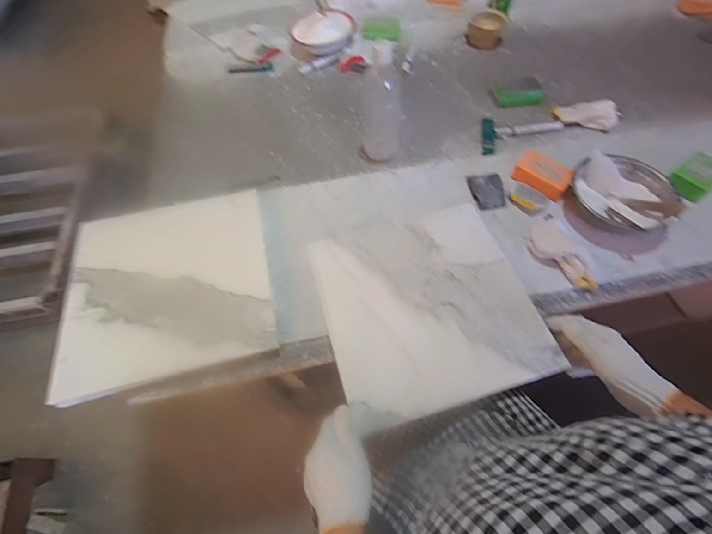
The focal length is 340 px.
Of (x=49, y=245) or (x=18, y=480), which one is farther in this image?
(x=49, y=245)

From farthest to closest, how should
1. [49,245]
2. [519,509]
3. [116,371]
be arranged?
[49,245] > [116,371] > [519,509]

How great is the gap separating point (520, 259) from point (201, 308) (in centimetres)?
50.4

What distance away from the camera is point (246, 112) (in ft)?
2.586

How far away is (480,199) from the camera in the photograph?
0.620m

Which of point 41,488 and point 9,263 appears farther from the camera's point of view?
point 9,263

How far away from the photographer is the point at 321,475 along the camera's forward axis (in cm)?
38.6

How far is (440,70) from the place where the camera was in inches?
33.27

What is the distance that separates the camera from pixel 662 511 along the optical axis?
0.175m

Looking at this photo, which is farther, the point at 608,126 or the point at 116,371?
the point at 608,126

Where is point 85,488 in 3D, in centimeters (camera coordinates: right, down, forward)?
(-85.8, 70.4, 109.3)

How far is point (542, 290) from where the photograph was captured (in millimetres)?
539

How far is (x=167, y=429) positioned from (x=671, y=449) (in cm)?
127.0

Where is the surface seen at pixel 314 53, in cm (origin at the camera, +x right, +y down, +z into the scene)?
(-10.6, -54.0, 87.1)

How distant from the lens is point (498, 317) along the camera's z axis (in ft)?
1.667

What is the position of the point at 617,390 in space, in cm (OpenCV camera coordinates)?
(31.7, 15.0, 41.7)

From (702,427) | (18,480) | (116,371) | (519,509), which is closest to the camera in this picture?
(519,509)

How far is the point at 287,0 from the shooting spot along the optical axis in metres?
1.001

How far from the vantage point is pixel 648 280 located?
1.804 ft

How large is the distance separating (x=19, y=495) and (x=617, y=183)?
5.471 feet

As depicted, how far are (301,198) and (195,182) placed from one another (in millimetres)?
227

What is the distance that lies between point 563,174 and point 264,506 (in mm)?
1208

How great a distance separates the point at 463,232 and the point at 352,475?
398 millimetres
